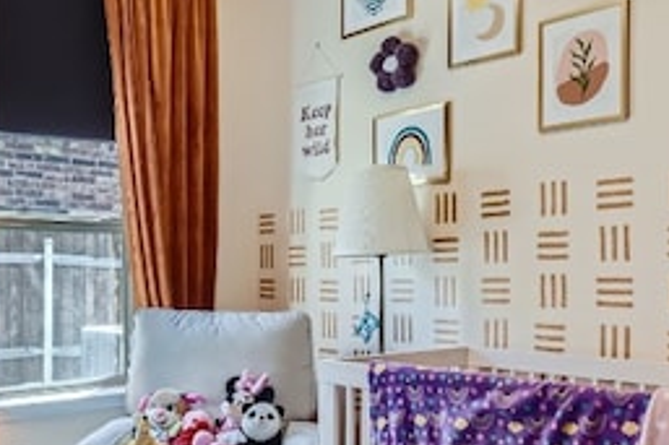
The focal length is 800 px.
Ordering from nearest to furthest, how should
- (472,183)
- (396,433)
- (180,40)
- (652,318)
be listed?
1. (396,433)
2. (652,318)
3. (472,183)
4. (180,40)

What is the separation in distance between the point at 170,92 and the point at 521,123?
139 cm

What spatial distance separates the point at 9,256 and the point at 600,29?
6.89ft

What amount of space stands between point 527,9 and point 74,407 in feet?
6.80

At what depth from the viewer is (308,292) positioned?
325 cm

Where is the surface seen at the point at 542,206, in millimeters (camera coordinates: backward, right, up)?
(-2513, 624, 43)

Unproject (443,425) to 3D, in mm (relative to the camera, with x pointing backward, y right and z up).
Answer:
(-1832, 243, -464)

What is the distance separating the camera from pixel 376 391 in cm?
198

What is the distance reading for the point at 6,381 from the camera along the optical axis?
2807mm

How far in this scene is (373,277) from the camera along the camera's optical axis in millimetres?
2999

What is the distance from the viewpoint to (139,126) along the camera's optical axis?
9.96 feet

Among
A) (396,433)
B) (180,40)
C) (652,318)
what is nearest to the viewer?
(396,433)

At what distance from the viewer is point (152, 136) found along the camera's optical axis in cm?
305

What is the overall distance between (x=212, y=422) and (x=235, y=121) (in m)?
1.36

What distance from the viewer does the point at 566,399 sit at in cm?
163

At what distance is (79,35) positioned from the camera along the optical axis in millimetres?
2986

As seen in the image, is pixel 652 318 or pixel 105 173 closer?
pixel 652 318

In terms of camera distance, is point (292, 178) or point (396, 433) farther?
point (292, 178)

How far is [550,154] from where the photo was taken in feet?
8.23

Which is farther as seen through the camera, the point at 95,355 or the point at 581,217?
the point at 95,355

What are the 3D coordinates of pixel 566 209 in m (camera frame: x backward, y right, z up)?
(-2.46, 0.68, 0.03)

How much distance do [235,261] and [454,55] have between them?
1.27m

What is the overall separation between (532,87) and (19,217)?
1.83 metres
